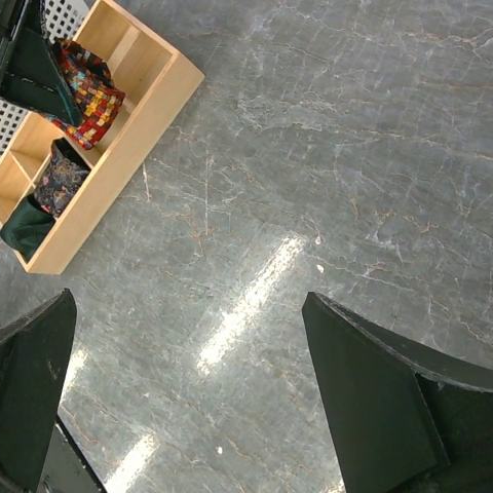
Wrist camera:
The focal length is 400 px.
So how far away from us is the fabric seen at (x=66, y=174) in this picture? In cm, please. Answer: 45.3 cm
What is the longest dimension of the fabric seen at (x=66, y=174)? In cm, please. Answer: 7.5 cm
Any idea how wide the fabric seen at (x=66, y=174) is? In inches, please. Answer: 1.7 in
